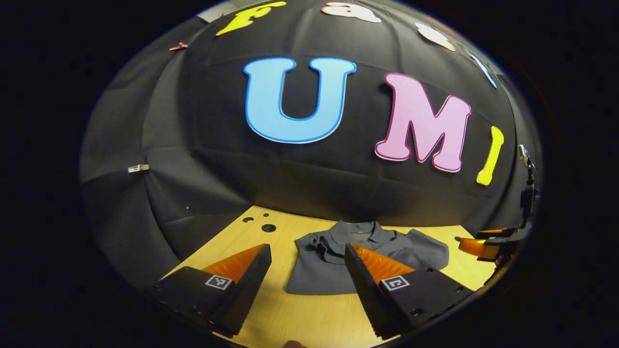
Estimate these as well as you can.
**Question:** Find the depth of the grey collared shirt located at (333, 263).
**Answer:** About 348 millimeters from the camera.

**Question:** What's the z-distance of the surface at (194, 246) from the camera?
**Answer:** The surface at (194, 246) sits about 507 millimeters away.

**Question:** How much distance lies between the surface at (422, 114) and the grey collared shirt located at (333, 263), point to point?
**Answer:** It's about 530 millimeters.

**Question:** Camera-to-surface at (431, 112) range?
**Answer:** Roughly 306 millimeters from the viewpoint.

**Question:** Please tell me the depth of the surface at (422, 114) as seen from the camera.
**Answer:** I'd estimate 317 millimeters.

**Question:** The surface at (431, 112) to the surface at (289, 112), how far?
**Answer:** I get 418 millimeters.

